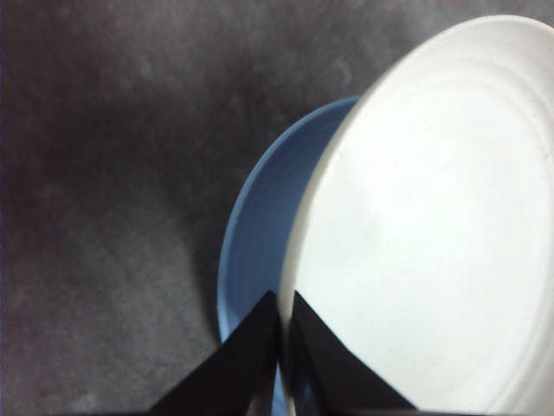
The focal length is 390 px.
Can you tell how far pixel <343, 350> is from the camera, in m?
0.09m
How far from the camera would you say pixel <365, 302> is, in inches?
6in
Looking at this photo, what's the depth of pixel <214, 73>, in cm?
20cm
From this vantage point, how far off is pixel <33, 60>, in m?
0.17m
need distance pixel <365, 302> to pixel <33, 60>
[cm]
17cm
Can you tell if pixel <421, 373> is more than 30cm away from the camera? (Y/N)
N
